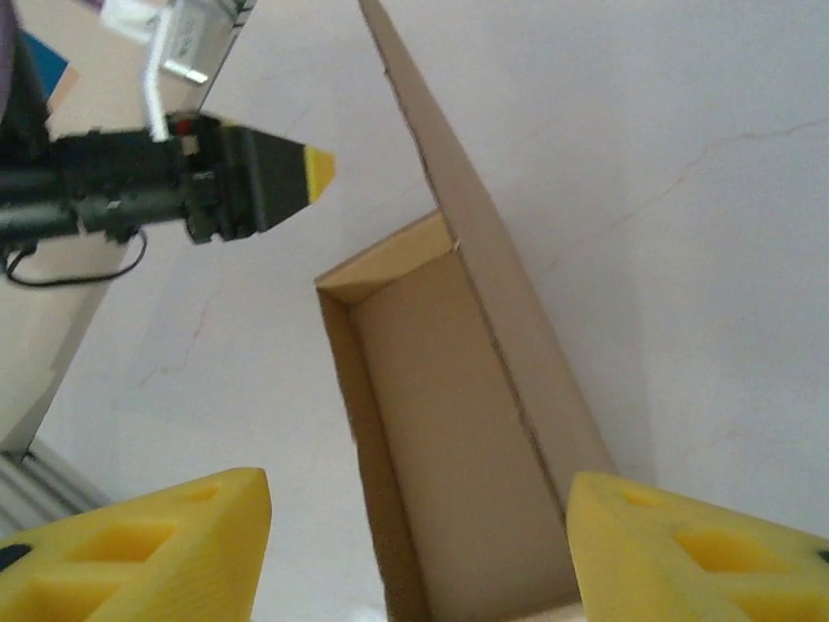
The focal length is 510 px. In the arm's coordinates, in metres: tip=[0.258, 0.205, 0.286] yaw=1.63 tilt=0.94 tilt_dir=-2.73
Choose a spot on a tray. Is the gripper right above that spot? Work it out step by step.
Tray: at (441, 429)
Spot straight below the gripper: (603, 512)
Error right in the picture ≈ -0.112 m
Error up in the picture ≈ 0.060 m
Picture right, in the arm's axes = (cos(yaw), sin(yaw)) = (cos(1.63), sin(1.63)) = (-0.059, 0.998)
Picture up, in the arm's axes = (-sin(yaw), cos(yaw)) = (-0.998, -0.059)
Move = error right × picture right + error up × picture up = -0.112 × (-0.059, 0.998) + 0.060 × (-0.998, -0.059) = (-0.053, -0.115) m
New position = tip + move = (0.258, 0.205) + (-0.053, -0.115) = (0.205, 0.090) m
Distance to move = √((-0.053)² + (-0.115)²) = 0.127 m
Lined up (within 0.02 m)? 0.127 ≥ 0.02, so no
